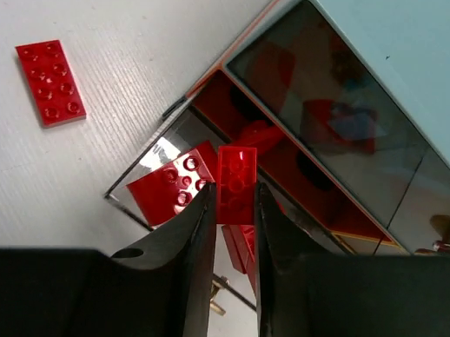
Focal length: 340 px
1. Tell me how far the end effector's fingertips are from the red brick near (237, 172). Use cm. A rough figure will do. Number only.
1
